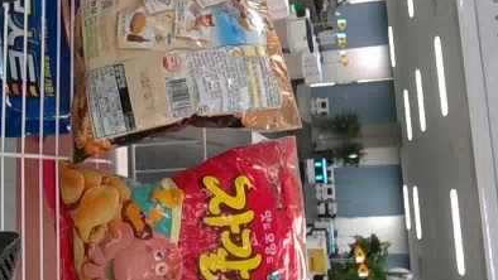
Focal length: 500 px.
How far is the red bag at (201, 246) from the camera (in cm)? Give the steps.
Real span: about 21.0 cm
Opposite edges: (63, 261), (305, 235)
Span in the image = sqrt((305 - 63)^2 + (261 - 235)^2) = 243 px
Depth = focal length * real span / span in the image = 500 * 21.0 / 243 = 43.2 cm
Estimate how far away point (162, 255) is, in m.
0.394
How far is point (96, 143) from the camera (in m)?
0.417
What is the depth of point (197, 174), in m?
0.427
